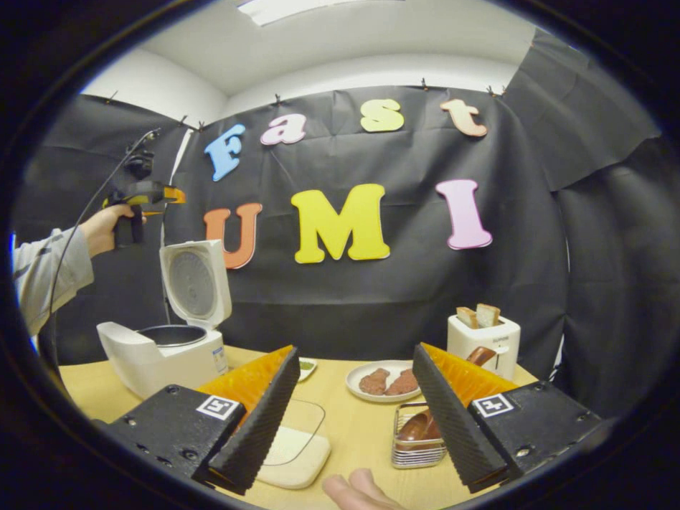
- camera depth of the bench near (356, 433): 290 mm
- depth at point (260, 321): 681 mm
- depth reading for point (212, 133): 698 mm
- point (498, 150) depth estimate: 612 mm
